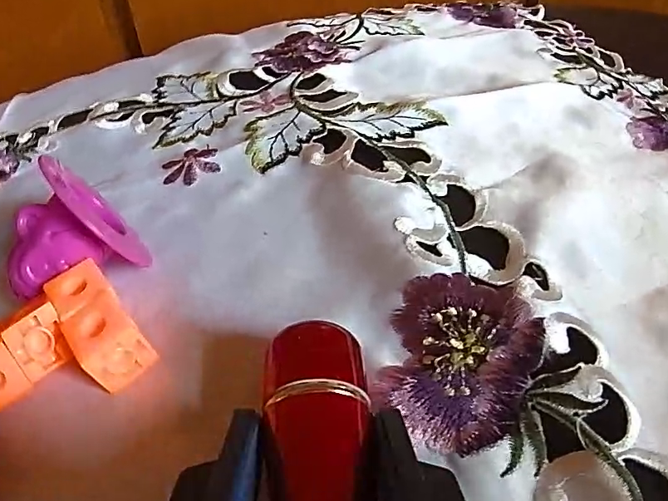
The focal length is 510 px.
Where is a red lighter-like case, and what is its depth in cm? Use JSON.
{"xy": [315, 389], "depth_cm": 11.3}
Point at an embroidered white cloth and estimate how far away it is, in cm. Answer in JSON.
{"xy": [292, 171], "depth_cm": 21.2}
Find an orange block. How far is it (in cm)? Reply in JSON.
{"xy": [102, 336], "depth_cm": 13.8}
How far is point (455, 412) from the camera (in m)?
0.128
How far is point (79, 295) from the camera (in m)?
0.147
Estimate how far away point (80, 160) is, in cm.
24.3
